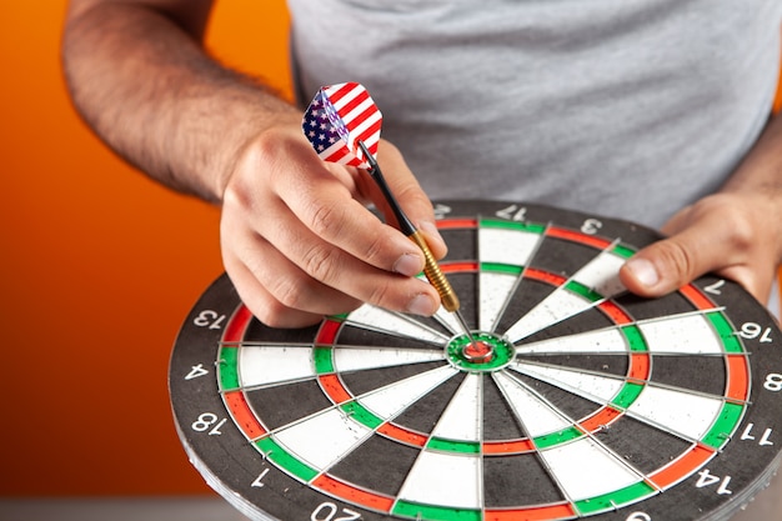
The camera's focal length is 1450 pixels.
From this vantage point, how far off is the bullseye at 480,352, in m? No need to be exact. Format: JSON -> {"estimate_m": 0.68}
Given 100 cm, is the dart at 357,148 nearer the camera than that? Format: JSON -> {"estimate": true}
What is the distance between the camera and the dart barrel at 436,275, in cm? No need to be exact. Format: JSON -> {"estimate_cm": 67}
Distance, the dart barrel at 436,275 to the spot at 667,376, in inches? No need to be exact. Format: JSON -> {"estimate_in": 5}
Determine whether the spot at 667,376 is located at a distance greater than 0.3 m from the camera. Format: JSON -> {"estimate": true}
